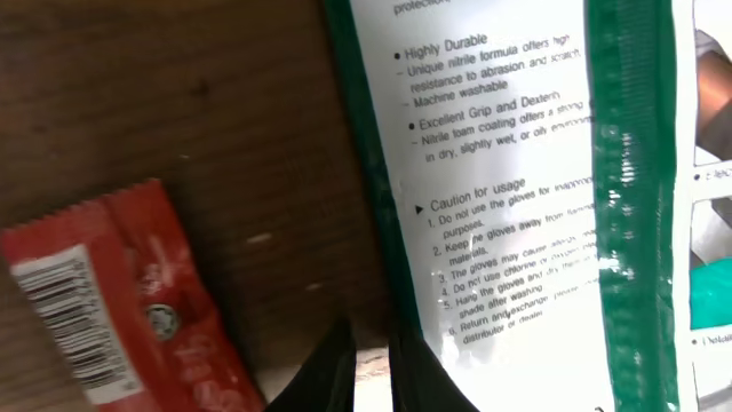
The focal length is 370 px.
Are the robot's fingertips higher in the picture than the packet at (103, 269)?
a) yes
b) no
b)
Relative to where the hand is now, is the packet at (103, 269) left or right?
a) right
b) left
b)
